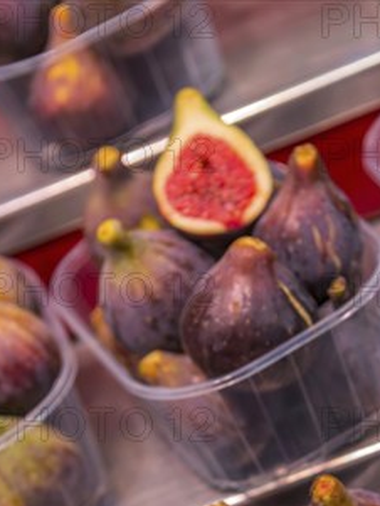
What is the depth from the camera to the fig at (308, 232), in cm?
92.7
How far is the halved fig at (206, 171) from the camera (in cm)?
97.2
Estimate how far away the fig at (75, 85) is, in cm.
101.6
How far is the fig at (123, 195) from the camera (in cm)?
98.6
